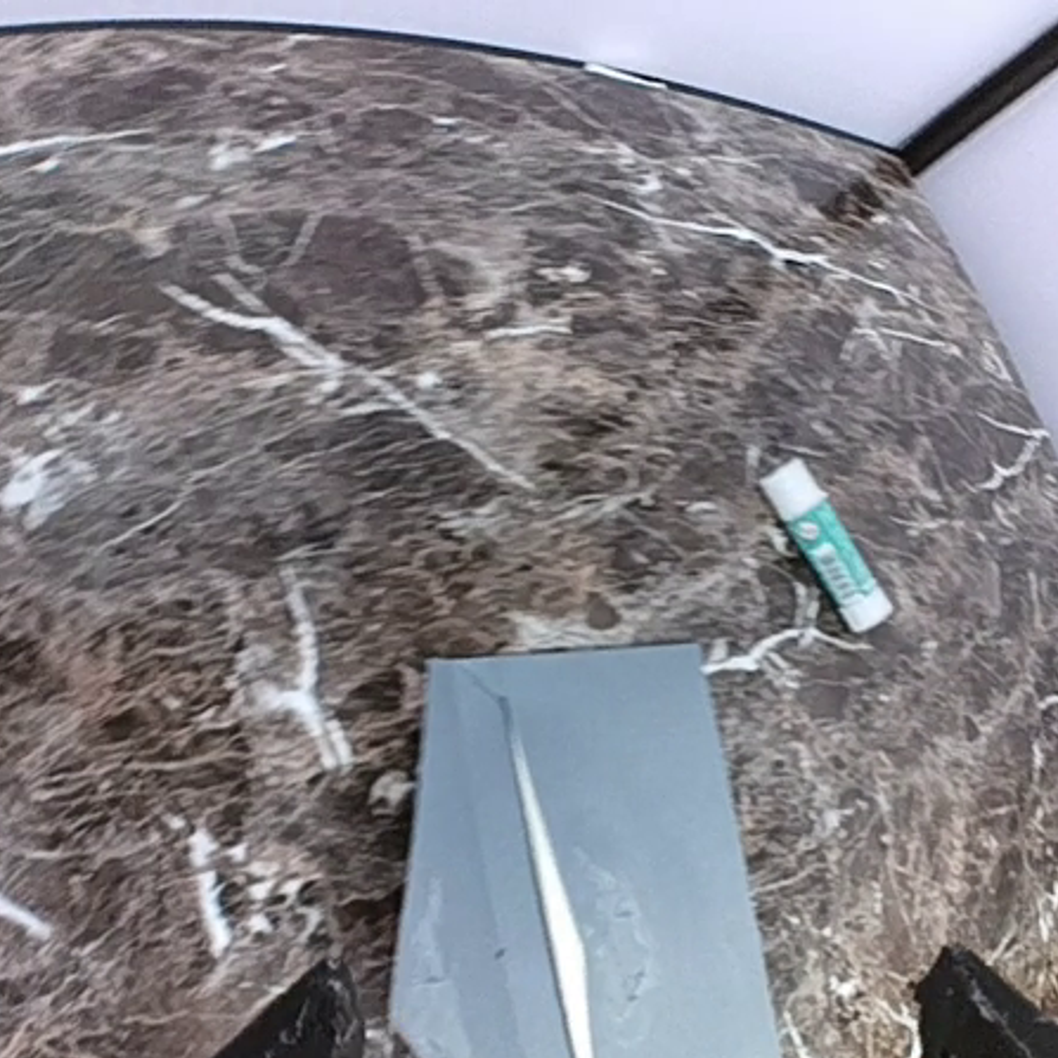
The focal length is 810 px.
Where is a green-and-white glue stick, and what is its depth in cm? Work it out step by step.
Position in the image: (805, 510)
Edge pixels: (779, 467), (876, 624)
Apparent span = √((876 - 779)² + (624 - 467)²) = 185 px
Physical span ≈ 9.0 cm
Distance from the camera = focal length × physical span / apparent span = 810 × 9.0 / 185 = 39.4 cm
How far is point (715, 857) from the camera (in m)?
0.308
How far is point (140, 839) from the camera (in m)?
0.206
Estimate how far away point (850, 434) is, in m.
0.461
